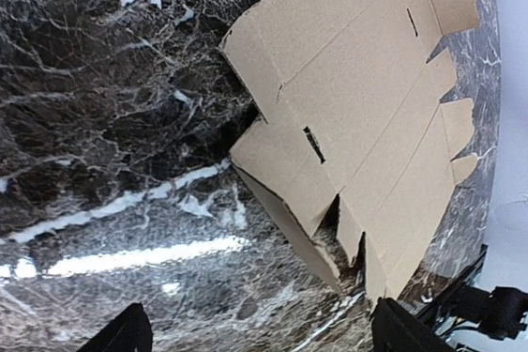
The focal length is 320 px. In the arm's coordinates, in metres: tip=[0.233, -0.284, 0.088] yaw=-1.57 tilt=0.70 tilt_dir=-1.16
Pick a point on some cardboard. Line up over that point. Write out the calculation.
Cardboard: at (355, 134)
Where the gripper would land: (167, 240)
Error right in the image ≈ 0.142 m
Error up in the image ≈ 0.043 m
Image right, in the arm's axes = (cos(yaw), sin(yaw)) = (cos(-1.57), sin(-1.57)) = (0.001, -1.000)
Image up, in the arm's axes = (-sin(yaw), cos(yaw)) = (1.000, 0.001)
Move = error right * image right + error up * image up = 0.142 * (0.001, -1.000) + 0.043 * (1.000, 0.001) = (0.043, -0.142) m
Target = tip + move = (0.233, -0.284) + (0.043, -0.142) = (0.276, -0.426) m
Length of the move = sqrt(0.043^2 + (-0.142)^2) = 0.148 m
Lined up before the move (within 0.02 m)? 0.148 >= 0.02, so no
